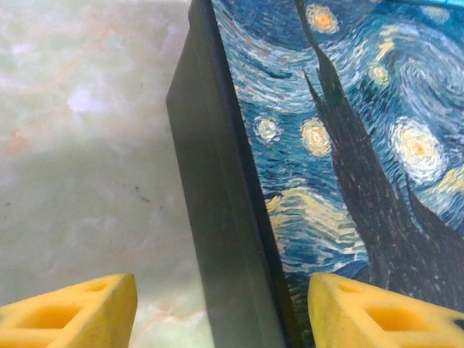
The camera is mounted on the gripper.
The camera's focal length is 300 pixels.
<question>You're trying to reach the painted tin box at (315,102). Move left or right?</question>
<answer>right</answer>
<question>Let me know the depth of the painted tin box at (315,102). [cm] Number only.</question>
<answer>11.9</answer>
